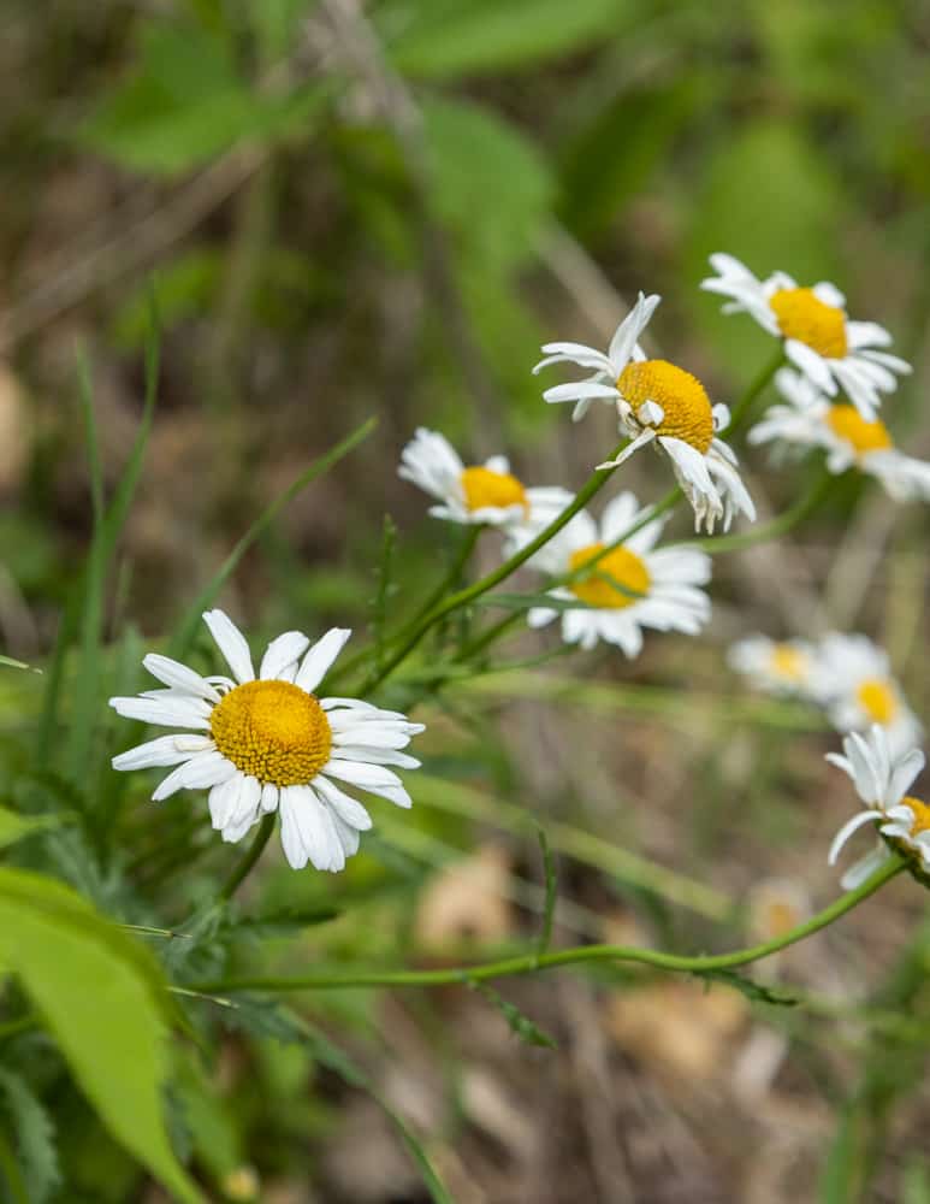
Camera-to-green plant stem at pixel 569,957 range? Report lengths in centimetres.
27.2 cm
Camera-to-daisy flower at pixel 271,743 range? Report lengths in centimetres.
25.6 cm
Camera-to-yellow disc floret at pixel 272,732 range? Report lengths in centimetres.
25.6 cm
What would you say the width of the daisy flower at pixel 271,743 is? Report lengths in centimetres.
4.1 cm
What's the actual width across the yellow disc floret at pixel 272,732? Report lengths in centimetres.
1.6 cm
